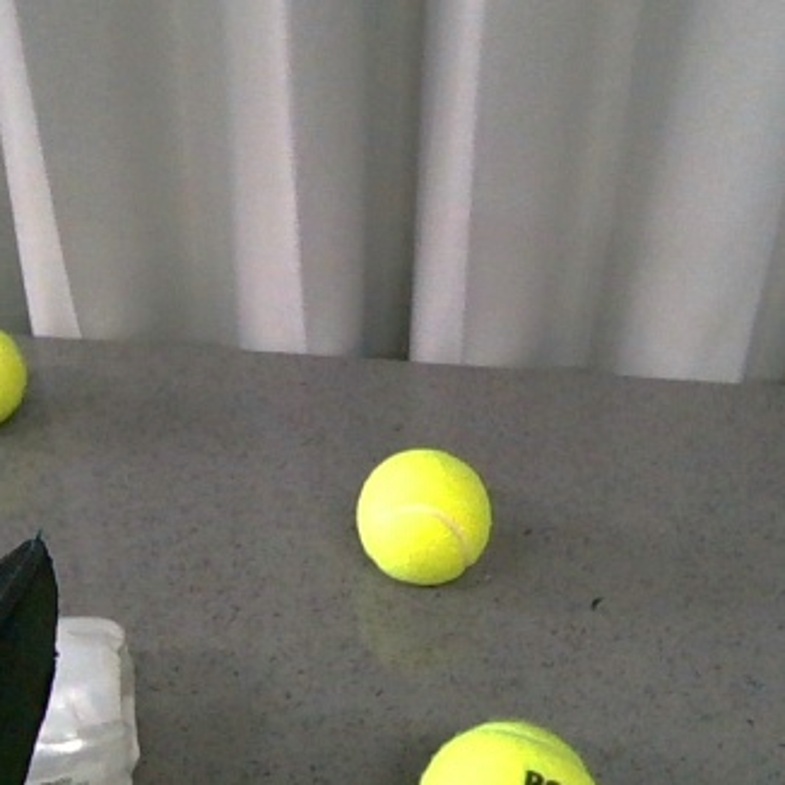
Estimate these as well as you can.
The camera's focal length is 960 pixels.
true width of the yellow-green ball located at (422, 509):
6.4 cm
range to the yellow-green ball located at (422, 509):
45.3 cm
